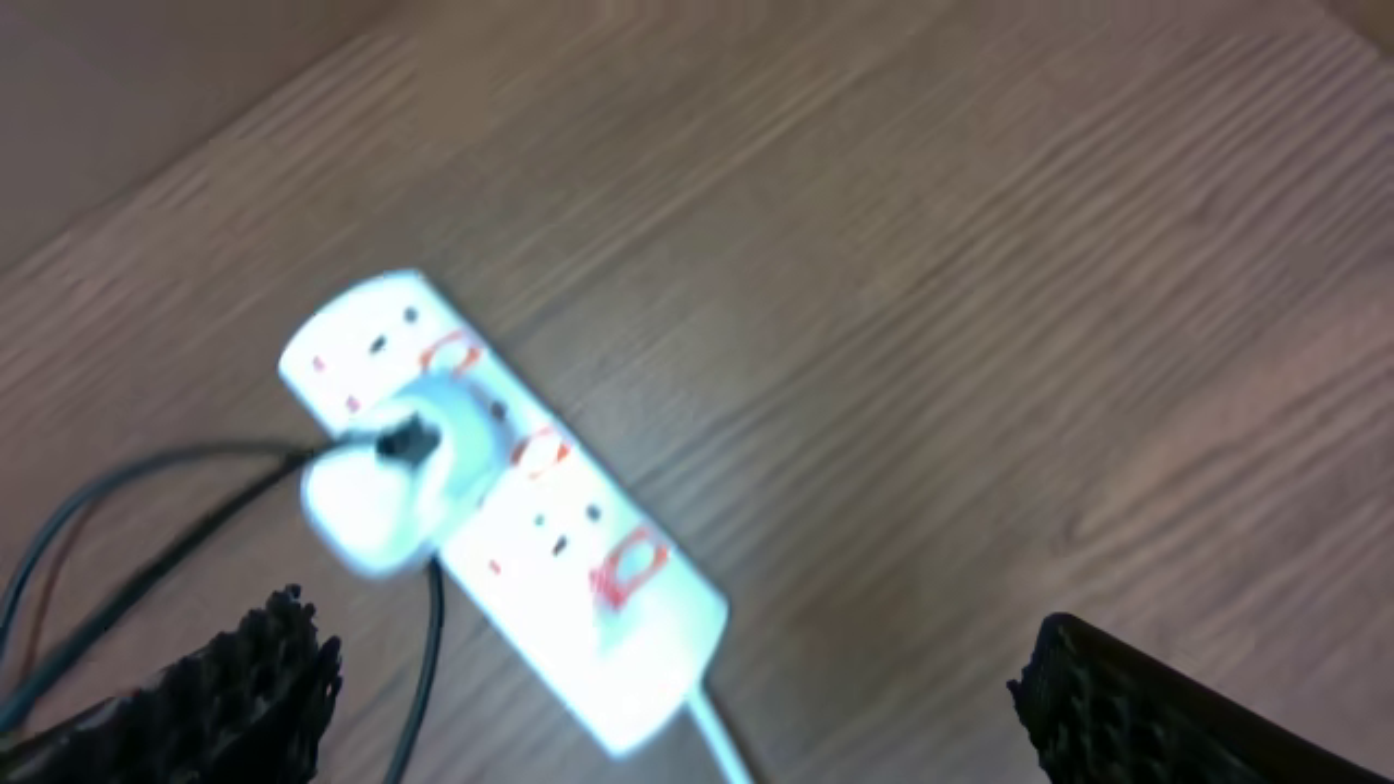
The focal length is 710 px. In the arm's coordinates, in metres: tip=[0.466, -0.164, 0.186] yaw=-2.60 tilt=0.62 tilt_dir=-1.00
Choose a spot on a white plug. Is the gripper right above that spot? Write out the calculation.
White plug: pixel (382, 491)
Spot straight below the gripper: (701, 570)
Offset right in the picture ≈ -0.108 m
Offset up in the picture ≈ 0.026 m
Picture right, in the arm's axes = (cos(yaw), sin(yaw)) = (cos(-2.60), sin(-2.60)) = (-0.857, -0.516)
Picture up, in the arm's axes = (-sin(yaw), cos(yaw)) = (0.516, -0.857)
Move = offset right × picture right + offset up × picture up = -0.108 × (-0.857, -0.516) + 0.026 × (0.516, -0.857) = (0.106, 0.033) m
Goal = tip + move = (0.466, -0.164) + (0.106, 0.033) = (0.572, -0.131) m
Length of the move = √(0.106² + 0.033²) = 0.111 m
Lined up (within 0.02 m)? 0.111 ≥ 0.02, so no
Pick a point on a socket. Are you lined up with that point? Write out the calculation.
Socket: pixel (512, 512)
Spot straight below the gripper: (701, 570)
Offset right in the picture ≈ -0.071 m
Offset up in the picture ≈ 0.020 m
Picture right, in the arm's axes = (cos(yaw), sin(yaw)) = (cos(-2.60), sin(-2.60)) = (-0.857, -0.516)
Picture up, in the arm's axes = (-sin(yaw), cos(yaw)) = (0.516, -0.857)
Move = offset right × picture right + offset up × picture up = -0.071 × (-0.857, -0.516) + 0.020 × (0.516, -0.857) = (0.071, 0.019) m
Goal = tip + move = (0.466, -0.164) + (0.071, 0.019) = (0.537, -0.145) m
Length of the move = √(0.071² + 0.019²) = 0.073 m
Lined up (within 0.02 m)? 0.073 ≥ 0.02, so no
